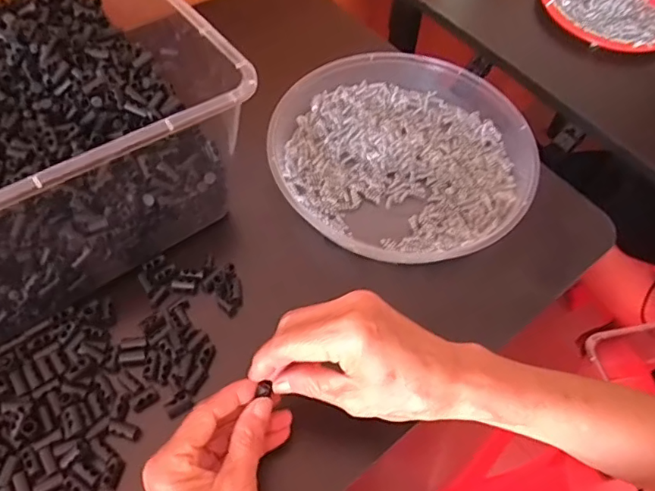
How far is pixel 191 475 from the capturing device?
11.54 inches

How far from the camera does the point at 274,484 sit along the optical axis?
1.220 feet

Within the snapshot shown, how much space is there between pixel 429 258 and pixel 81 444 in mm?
277

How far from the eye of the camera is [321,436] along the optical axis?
0.384 metres

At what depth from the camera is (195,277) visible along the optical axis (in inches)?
16.46

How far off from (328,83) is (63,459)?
1.258ft

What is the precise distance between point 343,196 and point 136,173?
0.564 feet

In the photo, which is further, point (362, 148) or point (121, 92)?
point (362, 148)

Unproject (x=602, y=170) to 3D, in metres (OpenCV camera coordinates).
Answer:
(0.393, -0.107, 0.750)

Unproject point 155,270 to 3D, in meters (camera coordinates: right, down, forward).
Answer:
(-0.135, 0.020, 0.420)

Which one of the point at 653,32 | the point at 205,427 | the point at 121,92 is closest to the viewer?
the point at 205,427

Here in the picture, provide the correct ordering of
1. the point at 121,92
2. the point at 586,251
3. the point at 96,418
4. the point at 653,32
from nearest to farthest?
the point at 96,418 → the point at 121,92 → the point at 586,251 → the point at 653,32

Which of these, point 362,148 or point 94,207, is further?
point 362,148

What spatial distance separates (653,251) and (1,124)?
2.677ft

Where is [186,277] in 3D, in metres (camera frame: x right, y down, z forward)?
(-0.110, 0.025, 0.418)

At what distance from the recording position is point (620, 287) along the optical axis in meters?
0.892

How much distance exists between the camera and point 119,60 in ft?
1.430

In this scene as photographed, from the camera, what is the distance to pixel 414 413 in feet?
0.956

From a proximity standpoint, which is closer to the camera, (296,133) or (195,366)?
(195,366)

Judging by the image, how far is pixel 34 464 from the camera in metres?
0.341

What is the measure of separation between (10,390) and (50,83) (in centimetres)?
23.1

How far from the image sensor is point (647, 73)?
0.605 meters

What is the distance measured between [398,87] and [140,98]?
25.1cm
